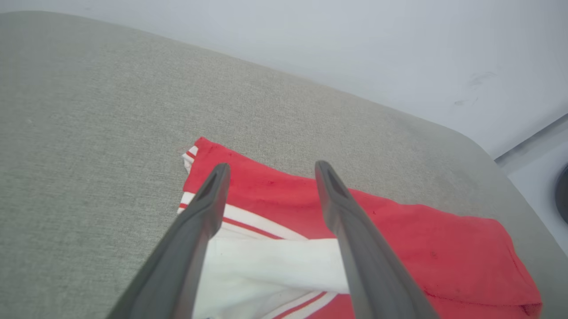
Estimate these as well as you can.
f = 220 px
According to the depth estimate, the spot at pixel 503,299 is 23.6 centimetres from the camera.
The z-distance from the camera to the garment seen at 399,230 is 25.6 centimetres.
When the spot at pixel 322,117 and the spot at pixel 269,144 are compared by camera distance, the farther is the spot at pixel 322,117.
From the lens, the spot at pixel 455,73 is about 67.2 centimetres away.
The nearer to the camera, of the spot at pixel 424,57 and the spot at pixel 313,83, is the spot at pixel 313,83.
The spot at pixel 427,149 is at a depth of 42.9 centimetres.
